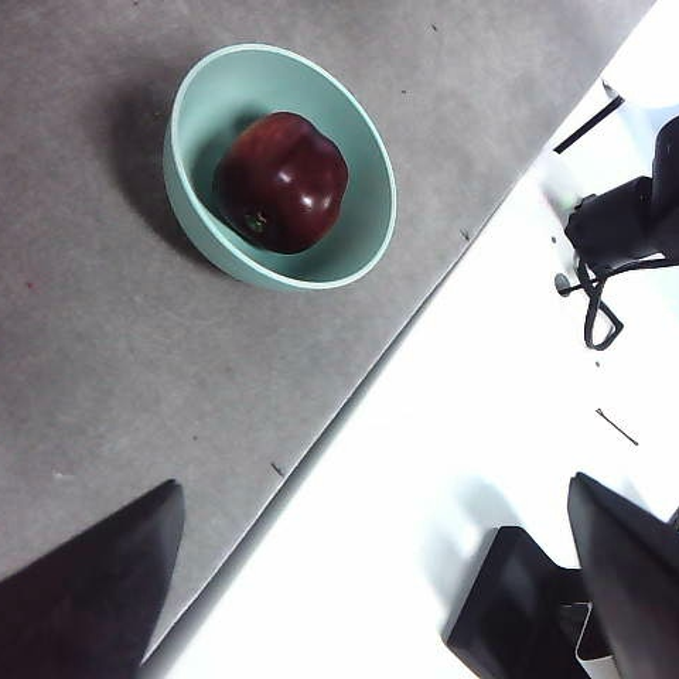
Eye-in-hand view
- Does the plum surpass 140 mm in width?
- nope
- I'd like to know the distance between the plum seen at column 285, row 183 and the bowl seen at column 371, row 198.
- That's roughly 59 mm.
